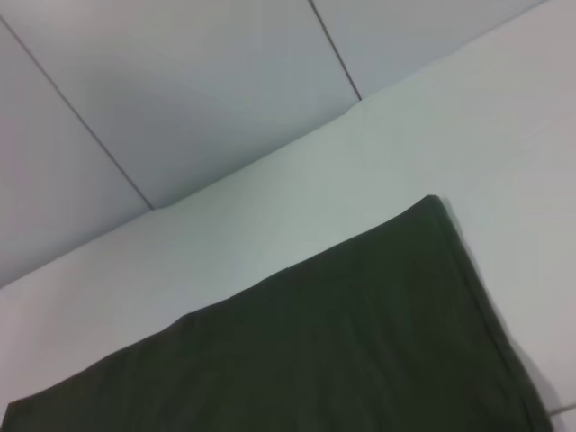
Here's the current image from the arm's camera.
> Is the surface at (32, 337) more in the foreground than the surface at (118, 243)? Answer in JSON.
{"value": true}
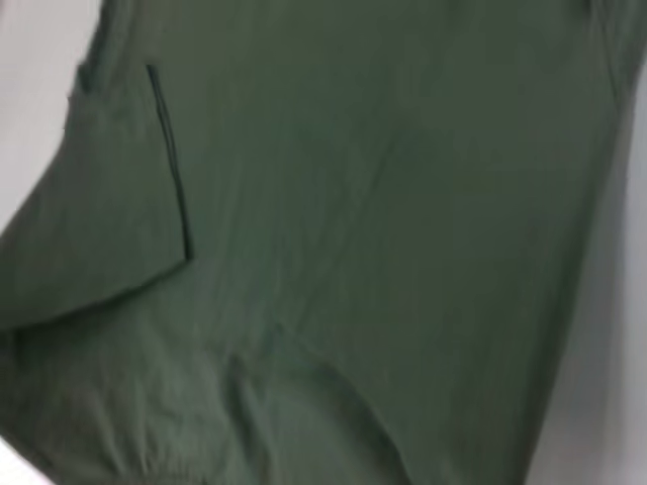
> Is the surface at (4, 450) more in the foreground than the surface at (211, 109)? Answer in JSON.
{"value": false}
